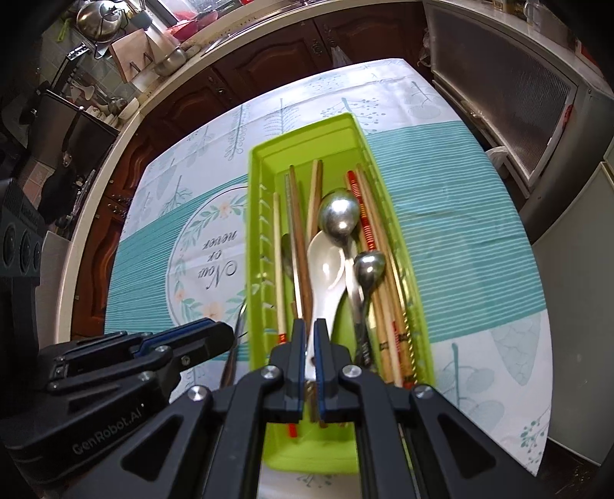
How much farther pixel (273, 243) is than pixel (414, 298) from the camera: 8.9 centimeters.
The distance from the camera to pixel (182, 163) is 39.0 centimeters.
The estimated depth of pixel (175, 354) from the camera is 9.9 centimeters.
The distance of pixel (477, 357) from pixel (410, 182) is about 16.8 centimeters.
